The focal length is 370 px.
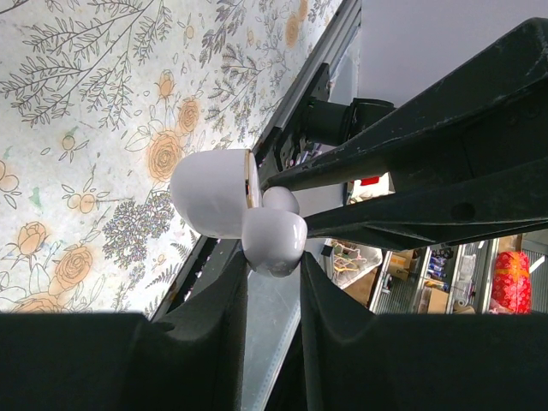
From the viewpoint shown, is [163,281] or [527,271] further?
[527,271]

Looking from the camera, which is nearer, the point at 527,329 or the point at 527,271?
the point at 527,329

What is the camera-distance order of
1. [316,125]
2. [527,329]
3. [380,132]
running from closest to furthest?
1. [527,329]
2. [380,132]
3. [316,125]

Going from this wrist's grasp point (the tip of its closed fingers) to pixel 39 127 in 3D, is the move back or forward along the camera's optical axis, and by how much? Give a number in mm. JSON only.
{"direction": "forward", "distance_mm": 48}

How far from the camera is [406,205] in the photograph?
14.5 centimetres

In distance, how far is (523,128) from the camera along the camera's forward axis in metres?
0.136

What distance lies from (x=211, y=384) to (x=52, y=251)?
7.79 inches

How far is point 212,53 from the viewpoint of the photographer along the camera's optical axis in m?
0.320

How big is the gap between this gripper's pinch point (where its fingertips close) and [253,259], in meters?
0.031

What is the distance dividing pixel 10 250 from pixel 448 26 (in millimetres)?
755

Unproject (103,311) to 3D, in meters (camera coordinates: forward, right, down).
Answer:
(0.276, -0.128, 0.079)

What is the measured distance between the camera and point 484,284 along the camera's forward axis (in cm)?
362.3

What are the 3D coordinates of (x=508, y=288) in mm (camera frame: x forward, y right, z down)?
(3504, 2285, 806)

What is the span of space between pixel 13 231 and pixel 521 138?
0.245 m

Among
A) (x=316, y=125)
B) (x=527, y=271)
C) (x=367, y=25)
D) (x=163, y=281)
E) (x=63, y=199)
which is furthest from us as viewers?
(x=527, y=271)

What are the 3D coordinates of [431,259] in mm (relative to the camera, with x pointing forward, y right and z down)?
(3987, 1726, 597)

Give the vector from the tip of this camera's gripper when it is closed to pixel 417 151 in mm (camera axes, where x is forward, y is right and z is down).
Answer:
(14, 63, -44)

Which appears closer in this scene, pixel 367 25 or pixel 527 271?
pixel 367 25

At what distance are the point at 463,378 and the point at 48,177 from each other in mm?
231

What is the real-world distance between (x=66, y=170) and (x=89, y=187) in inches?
0.83

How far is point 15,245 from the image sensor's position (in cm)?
20.1

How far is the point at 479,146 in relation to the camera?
15.0 cm

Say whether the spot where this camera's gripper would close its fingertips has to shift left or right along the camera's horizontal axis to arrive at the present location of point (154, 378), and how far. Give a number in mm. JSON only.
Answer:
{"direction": "left", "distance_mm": 16}

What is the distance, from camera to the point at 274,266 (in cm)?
12.0

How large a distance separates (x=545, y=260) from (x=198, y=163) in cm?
479.0

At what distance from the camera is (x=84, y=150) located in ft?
0.741

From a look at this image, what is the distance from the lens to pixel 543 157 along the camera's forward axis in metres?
0.131
